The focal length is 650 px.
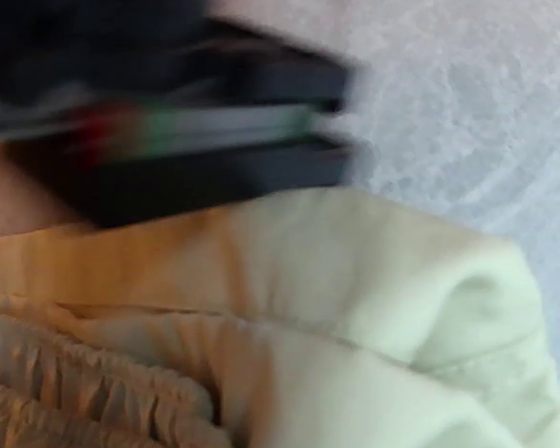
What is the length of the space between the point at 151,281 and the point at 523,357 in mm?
82

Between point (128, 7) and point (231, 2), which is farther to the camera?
point (231, 2)

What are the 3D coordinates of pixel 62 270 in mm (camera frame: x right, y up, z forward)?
(-56, -12, 161)

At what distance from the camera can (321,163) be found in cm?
11.4

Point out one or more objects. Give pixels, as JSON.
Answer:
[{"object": "gathered elastic band", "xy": [30, 359]}]

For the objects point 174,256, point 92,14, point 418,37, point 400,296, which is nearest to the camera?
point 92,14

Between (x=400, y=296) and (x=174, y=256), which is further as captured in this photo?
(x=174, y=256)

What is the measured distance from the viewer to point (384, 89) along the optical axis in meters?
0.159

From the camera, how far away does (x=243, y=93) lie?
0.296ft

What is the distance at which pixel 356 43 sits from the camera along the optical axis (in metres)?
0.164

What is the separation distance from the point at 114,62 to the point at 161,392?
80 mm

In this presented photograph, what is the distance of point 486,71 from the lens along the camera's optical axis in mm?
153

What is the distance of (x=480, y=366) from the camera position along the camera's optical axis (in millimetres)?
118

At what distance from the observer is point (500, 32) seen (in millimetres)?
153

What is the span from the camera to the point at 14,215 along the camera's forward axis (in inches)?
7.17

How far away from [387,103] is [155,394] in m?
0.089

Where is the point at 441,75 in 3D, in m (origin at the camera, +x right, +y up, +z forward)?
(0.042, 0.037, 0.156)

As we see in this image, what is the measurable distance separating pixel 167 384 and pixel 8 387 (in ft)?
0.178
